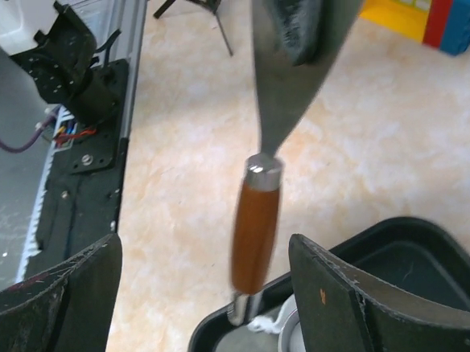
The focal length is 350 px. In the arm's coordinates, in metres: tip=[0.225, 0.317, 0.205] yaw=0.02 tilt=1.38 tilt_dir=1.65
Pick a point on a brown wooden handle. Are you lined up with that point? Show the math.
Brown wooden handle: pixel (258, 201)
Going straight down, the gripper lands at: (241, 283)
Gap right in the image ≈ 0.021 m
Gap up in the image ≈ 0.028 m
Image right, in the arm's axes = (cos(yaw), sin(yaw)) = (cos(0.02), sin(0.02)) = (1.000, 0.020)
Image up, in the arm's axes = (-sin(yaw), cos(yaw)) = (-0.020, 1.000)
Move = gap right × image right + gap up × image up = 0.021 × (1.000, 0.020) + 0.028 × (-0.020, 1.000) = (0.020, 0.028) m
Target = tip + move = (0.225, 0.317) + (0.020, 0.028) = (0.245, 0.345) m
Length of the move = √(0.020² + 0.028²) = 0.034 m
Lined up (within 0.02 m)? 0.034 ≥ 0.02, so no
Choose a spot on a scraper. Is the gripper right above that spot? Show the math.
Scraper: pixel (301, 27)
Going straight down, the gripper lands at: (241, 283)
Gap right in the image ≈ 0.050 m
Gap up in the image ≈ 0.056 m
Image right, in the arm's axes = (cos(yaw), sin(yaw)) = (cos(0.02), sin(0.02)) = (1.000, 0.020)
Image up, in the arm's axes = (-sin(yaw), cos(yaw)) = (-0.020, 1.000)
Move = gap right × image right + gap up × image up = 0.050 × (1.000, 0.020) + 0.056 × (-0.020, 1.000) = (0.049, 0.057) m
Target = tip + move = (0.225, 0.317) + (0.049, 0.057) = (0.274, 0.374) m
Length of the move = √(0.049² + 0.057²) = 0.075 m
Lined up (within 0.02 m)? 0.075 ≥ 0.02, so no
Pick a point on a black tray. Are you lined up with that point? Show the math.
Black tray: pixel (406, 251)
Going straight down, the gripper lands at: (241, 283)
Gap right in the image ≈ 0.121 m
Gap up in the image ≈ 0.049 m
Image right, in the arm's axes = (cos(yaw), sin(yaw)) = (cos(0.02), sin(0.02)) = (1.000, 0.020)
Image up, in the arm's axes = (-sin(yaw), cos(yaw)) = (-0.020, 1.000)
Move = gap right × image right + gap up × image up = 0.121 × (1.000, 0.020) + 0.049 × (-0.020, 1.000) = (0.120, 0.051) m
Target = tip + move = (0.225, 0.317) + (0.120, 0.051) = (0.345, 0.368) m
Length of the move = √(0.120² + 0.051²) = 0.130 m
Lined up (within 0.02 m)? 0.130 ≥ 0.02, so no
